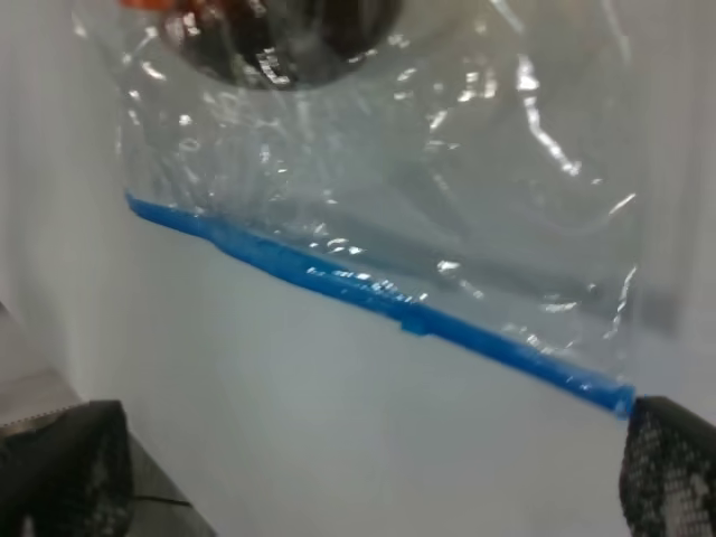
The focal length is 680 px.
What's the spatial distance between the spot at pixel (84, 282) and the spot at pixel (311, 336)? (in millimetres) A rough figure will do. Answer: 302 mm
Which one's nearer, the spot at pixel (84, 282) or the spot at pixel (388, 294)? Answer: the spot at pixel (388, 294)
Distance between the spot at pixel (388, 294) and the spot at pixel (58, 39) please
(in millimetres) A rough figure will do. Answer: 373 mm
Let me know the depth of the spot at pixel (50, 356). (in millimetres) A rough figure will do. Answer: 651 mm
